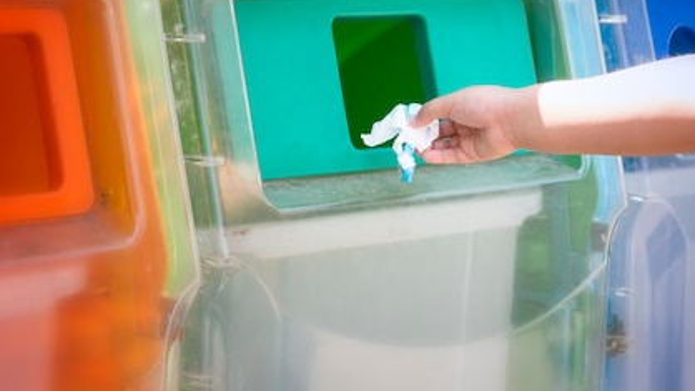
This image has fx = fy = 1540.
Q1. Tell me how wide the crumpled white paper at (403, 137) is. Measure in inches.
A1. 2.8 in

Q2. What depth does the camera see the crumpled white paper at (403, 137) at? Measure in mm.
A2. 1682 mm

